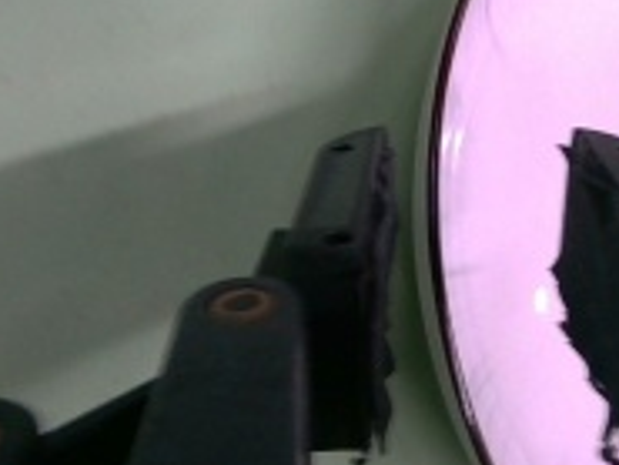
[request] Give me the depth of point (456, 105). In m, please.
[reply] It's roughly 0.141 metres from the lens.
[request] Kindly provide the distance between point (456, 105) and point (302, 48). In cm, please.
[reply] Roughly 3.2 centimetres in a straight line.
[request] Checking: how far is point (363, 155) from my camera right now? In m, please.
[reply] 0.099 metres or so.
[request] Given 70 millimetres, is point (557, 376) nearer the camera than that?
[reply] No
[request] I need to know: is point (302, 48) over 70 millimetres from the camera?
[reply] Yes
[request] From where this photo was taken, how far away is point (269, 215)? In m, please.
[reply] It's roughly 0.135 metres from the lens.
